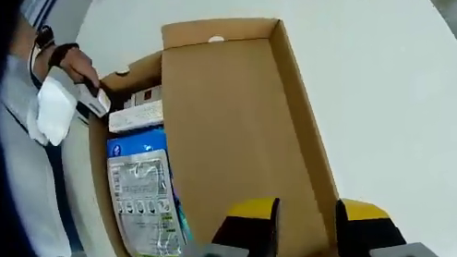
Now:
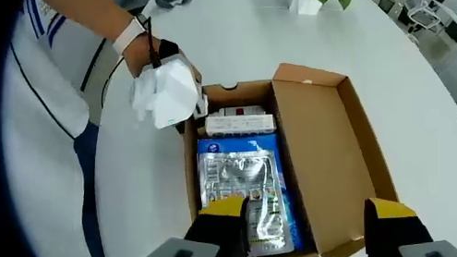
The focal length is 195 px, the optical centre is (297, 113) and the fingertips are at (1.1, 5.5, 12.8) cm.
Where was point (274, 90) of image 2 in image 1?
[162, 64]
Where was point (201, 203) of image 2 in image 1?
[115, 216]
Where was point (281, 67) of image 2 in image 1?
[166, 30]
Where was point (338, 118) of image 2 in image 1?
[264, 84]
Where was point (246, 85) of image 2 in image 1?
[138, 65]
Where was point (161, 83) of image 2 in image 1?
[40, 107]
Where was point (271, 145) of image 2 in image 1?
[162, 143]
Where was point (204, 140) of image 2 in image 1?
[112, 140]
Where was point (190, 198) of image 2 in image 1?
[104, 211]
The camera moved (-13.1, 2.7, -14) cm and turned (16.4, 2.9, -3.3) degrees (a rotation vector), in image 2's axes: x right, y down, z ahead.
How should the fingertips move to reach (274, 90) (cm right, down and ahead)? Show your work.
In image 1: (162, 64)
Lens distortion: too large to triangulate
Estimated depth ≈ 33.0 cm
Right of the camera = (x − centre x) × depth / focal length = (274 − 297) × 33.0 / 195 = -3.9 cm
Down from the camera = (y − centre y) × depth / focal length = (90 − 113) × 33.0 / 195 = -3.9 cm
From the fingertips = (right, down, depth) − fingertips = (-3.9, -3.9, 33.0) − (1.1, 5.5, 12.8) = (-5.0, -9.4, 20.2) cm
Would the fingertips close on that exact spot? no
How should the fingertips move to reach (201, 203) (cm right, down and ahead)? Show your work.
In image 1: (115, 216)
Lens distortion: too large to triangulate
Estimated depth ≈ 23.6 cm
Right of the camera ≈ -13.8 cm
Down from the camera ≈ 13.0 cm
From the fingertips = (right, down, depth) − fingertips = (-13.8, 13.0, 23.6) − (1.1, 5.5, 12.8) = (-14.9, 7.5, 10.8) cm
Would the fingertips close on that exact spot? no
